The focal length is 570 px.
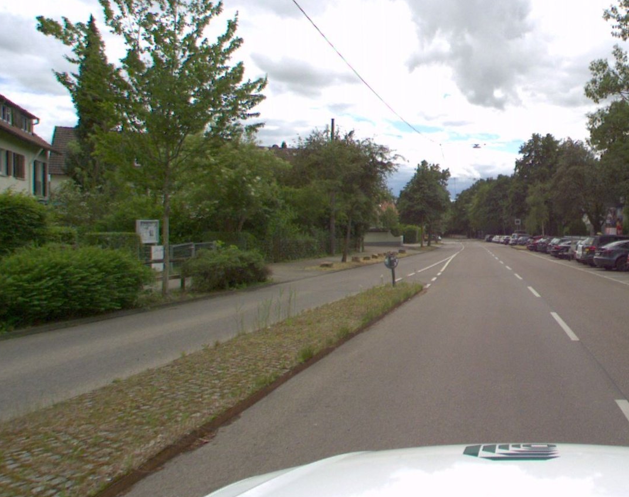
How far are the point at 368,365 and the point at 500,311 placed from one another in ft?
16.3

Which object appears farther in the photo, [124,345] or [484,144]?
[484,144]

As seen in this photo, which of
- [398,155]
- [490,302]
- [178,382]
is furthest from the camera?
[398,155]

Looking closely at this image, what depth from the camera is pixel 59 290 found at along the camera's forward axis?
461 inches

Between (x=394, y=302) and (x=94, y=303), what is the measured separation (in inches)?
215

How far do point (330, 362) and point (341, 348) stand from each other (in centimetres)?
79

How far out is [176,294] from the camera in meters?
16.4

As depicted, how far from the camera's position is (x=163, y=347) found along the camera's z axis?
934 cm

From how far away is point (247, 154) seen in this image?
1028 inches

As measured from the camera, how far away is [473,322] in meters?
9.62

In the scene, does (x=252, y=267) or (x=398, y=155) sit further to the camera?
(x=398, y=155)

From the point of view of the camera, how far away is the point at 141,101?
14.7 m

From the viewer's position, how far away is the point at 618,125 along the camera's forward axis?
2566 cm

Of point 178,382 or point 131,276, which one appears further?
point 131,276

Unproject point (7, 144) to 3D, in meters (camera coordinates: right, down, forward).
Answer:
(-15.71, -5.77, 38.43)

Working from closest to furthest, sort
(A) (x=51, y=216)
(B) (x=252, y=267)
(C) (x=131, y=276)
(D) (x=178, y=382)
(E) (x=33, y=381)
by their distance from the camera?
(D) (x=178, y=382), (E) (x=33, y=381), (C) (x=131, y=276), (A) (x=51, y=216), (B) (x=252, y=267)

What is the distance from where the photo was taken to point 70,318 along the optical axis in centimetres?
1241

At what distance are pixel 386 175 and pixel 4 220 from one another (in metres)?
19.0

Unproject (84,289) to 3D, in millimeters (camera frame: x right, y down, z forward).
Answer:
(-3733, 693, 11980)

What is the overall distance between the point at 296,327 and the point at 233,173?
51.2 feet

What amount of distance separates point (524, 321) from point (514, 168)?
68.4 metres

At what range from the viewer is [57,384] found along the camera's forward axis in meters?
7.46

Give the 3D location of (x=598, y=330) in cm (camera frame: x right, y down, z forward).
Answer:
(436, 130, 806)
